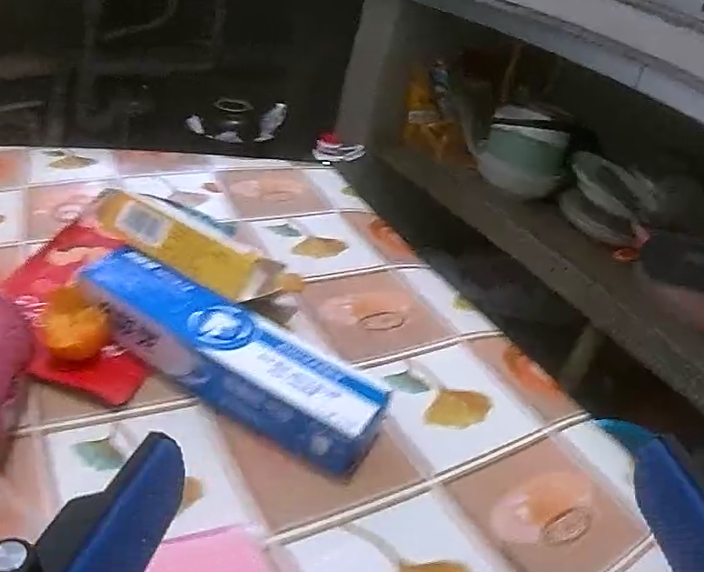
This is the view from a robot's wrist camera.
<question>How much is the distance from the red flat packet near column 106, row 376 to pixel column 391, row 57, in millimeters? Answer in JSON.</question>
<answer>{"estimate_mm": 952}</answer>
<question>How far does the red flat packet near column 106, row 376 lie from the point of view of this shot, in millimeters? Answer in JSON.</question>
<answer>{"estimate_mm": 295}</answer>
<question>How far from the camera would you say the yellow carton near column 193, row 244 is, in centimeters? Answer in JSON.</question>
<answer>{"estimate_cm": 33.7}</answer>
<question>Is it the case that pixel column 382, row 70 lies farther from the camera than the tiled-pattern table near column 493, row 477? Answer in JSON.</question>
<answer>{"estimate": true}</answer>
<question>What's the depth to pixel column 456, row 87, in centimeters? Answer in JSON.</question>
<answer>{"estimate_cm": 109.5}</answer>
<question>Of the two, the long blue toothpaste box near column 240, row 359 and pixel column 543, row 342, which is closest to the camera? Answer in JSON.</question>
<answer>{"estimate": "long blue toothpaste box near column 240, row 359"}</answer>
